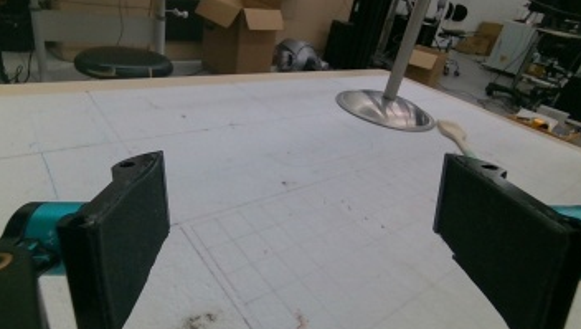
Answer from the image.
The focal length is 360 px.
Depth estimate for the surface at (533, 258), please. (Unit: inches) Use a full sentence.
The distance between the lens and the surface at (533, 258) is 2.8 in.
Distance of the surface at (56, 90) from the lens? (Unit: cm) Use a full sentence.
The depth of the surface at (56, 90) is 38.7 cm.
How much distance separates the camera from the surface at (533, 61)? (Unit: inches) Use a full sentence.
In this image, the depth of the surface at (533, 61) is roughly 131.6 in.
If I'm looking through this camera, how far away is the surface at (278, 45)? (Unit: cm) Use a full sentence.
The estimated depth of the surface at (278, 45) from the camera is 249.0 cm.
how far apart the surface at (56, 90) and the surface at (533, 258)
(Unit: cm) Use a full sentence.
In the real scene, the surface at (56, 90) and the surface at (533, 258) are separated by 45.7 cm, point to point.
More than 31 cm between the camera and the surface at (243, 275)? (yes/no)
No.
